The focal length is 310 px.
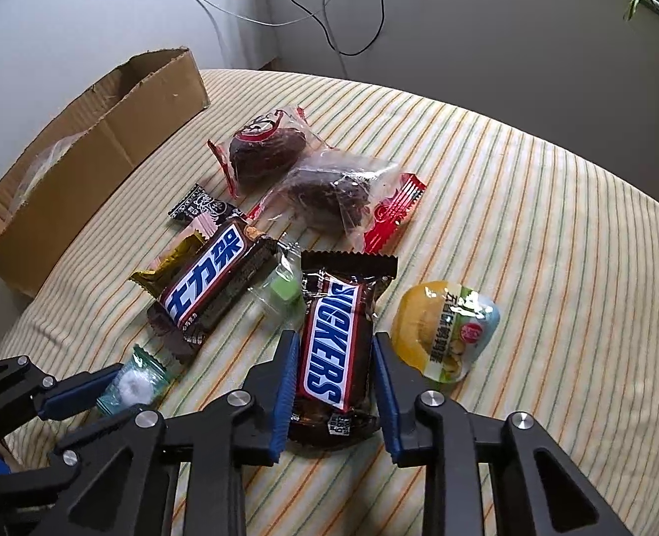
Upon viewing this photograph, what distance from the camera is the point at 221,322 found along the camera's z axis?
143 millimetres

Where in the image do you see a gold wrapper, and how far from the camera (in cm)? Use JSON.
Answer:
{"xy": [169, 268], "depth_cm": 13.8}

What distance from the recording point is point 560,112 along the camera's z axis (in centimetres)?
37.9

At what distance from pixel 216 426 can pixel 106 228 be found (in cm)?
20.3

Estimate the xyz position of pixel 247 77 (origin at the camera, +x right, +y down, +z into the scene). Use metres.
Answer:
(-0.086, -0.200, 0.269)

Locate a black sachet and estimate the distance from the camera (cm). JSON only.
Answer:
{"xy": [197, 207], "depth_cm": 17.1}

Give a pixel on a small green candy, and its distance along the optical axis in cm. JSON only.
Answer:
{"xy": [282, 291], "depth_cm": 13.6}

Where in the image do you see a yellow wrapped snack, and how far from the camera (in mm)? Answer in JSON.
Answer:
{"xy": [445, 329], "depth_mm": 112}

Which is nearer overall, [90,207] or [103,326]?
[103,326]

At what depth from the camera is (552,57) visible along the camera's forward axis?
0.308 m

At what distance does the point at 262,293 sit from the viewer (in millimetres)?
146

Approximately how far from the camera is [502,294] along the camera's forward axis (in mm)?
131

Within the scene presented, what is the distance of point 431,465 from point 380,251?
107mm

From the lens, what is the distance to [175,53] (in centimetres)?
21.7

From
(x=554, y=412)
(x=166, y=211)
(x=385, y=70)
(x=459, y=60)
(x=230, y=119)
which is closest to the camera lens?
(x=554, y=412)

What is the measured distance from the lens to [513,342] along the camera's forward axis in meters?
0.119

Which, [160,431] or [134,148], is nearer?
[160,431]

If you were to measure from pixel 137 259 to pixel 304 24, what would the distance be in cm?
59.3

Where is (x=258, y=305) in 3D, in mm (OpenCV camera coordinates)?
(-35, 18, 146)

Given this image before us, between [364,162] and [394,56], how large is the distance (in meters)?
0.489

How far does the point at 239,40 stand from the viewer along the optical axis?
1.562 ft
